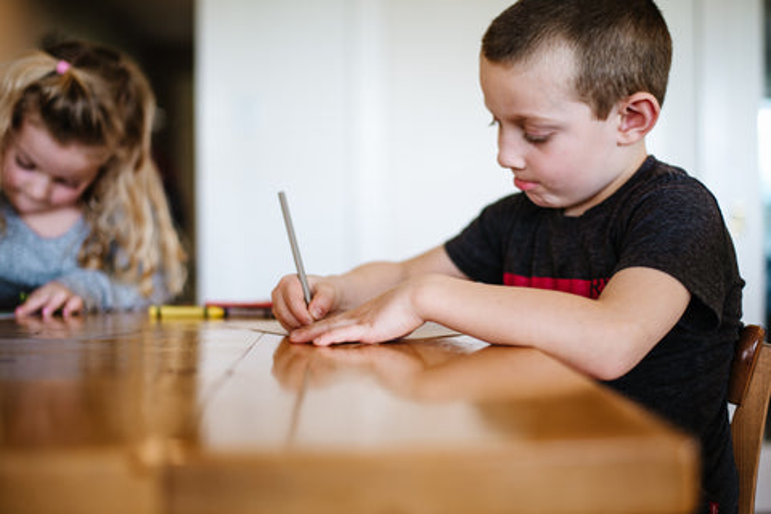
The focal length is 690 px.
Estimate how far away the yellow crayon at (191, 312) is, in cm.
114.6
